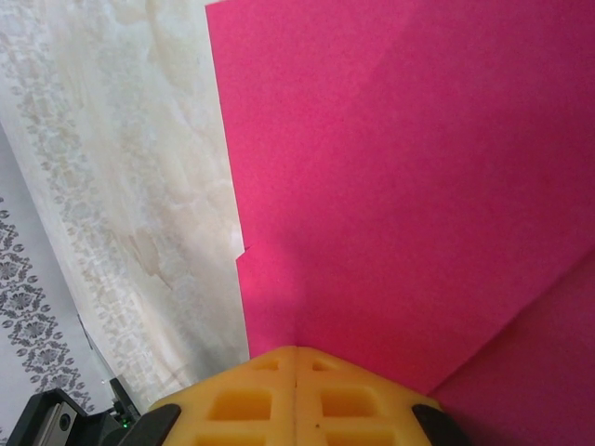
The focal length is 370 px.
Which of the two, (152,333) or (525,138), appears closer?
(525,138)

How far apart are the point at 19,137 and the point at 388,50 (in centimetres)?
46.7

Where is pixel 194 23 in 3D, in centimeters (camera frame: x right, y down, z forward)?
(-2.2, -4.4, 7.9)

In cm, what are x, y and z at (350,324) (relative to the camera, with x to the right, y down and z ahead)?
(1.1, 2.0, 7.4)

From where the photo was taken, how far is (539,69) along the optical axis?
37 millimetres

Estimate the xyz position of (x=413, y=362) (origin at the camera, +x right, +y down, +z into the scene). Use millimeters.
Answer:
(21, 24, 66)

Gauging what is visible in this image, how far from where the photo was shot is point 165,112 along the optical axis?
105 mm

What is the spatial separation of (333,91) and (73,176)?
0.235 meters

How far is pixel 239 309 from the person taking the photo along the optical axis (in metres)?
0.113

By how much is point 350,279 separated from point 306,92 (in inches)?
1.37

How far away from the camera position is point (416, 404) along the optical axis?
0.207ft

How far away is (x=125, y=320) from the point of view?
0.916 feet

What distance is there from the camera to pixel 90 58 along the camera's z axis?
0.447ft

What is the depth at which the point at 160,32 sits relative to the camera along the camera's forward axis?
0.091m

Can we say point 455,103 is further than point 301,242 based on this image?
No

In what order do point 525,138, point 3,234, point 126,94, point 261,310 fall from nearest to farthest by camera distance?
point 525,138 → point 261,310 → point 126,94 → point 3,234

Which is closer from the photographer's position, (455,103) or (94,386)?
(455,103)

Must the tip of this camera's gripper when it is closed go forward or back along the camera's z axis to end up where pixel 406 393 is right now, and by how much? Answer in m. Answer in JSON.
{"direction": "back", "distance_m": 0.027}

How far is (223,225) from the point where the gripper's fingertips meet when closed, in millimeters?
42

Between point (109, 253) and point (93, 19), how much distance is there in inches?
5.99

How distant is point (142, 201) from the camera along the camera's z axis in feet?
0.484

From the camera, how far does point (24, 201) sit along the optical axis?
54.8 centimetres

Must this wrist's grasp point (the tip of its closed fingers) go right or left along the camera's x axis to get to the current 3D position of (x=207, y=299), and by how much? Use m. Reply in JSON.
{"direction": "left", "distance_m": 0.033}

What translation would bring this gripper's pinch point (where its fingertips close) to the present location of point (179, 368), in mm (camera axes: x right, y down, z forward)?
(-65, 41, 104)

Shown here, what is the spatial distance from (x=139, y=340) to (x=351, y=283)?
23.9 centimetres

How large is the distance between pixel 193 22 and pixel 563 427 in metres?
0.098

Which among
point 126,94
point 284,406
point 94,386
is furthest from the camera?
point 94,386
